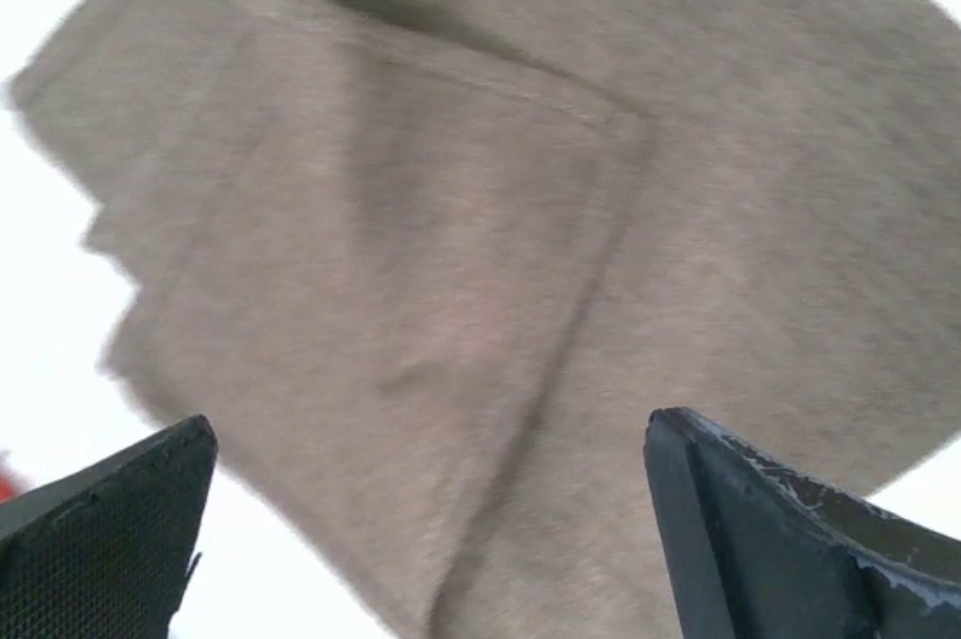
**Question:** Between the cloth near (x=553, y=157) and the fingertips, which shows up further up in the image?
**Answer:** the cloth near (x=553, y=157)

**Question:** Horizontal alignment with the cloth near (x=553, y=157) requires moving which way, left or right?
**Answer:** right

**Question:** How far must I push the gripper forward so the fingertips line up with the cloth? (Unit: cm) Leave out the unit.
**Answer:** 9.3

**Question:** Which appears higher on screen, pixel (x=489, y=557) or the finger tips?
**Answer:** the finger tips

